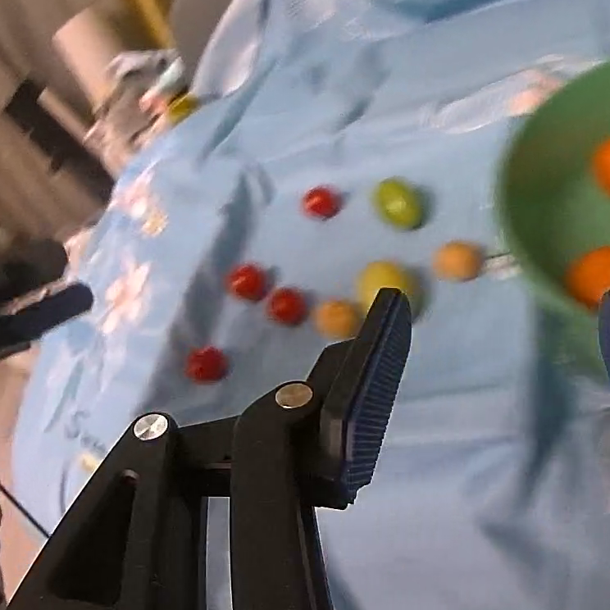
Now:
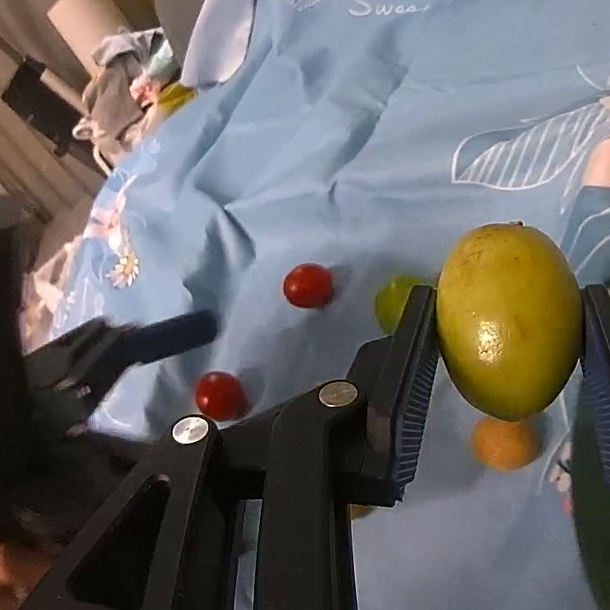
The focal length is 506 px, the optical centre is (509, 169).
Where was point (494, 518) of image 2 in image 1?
[453, 316]
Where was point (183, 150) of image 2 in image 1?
[202, 139]
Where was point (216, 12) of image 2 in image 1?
[226, 36]
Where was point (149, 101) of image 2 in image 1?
[158, 112]
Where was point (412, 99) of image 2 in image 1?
[395, 89]
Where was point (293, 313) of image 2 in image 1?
[307, 227]
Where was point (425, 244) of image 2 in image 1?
[406, 171]
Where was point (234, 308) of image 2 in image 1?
[257, 233]
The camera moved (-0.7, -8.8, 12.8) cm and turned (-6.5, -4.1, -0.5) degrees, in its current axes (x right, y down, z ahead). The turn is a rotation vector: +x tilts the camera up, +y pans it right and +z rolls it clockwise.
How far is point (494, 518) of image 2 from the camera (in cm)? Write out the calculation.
In image 1: (453, 316)
Lens distortion: too large to triangulate
Depth by eye: about 16.9 cm
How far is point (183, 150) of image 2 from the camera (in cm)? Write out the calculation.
In image 1: (202, 139)
Lens distortion: too large to triangulate
Depth by eye: about 45.6 cm
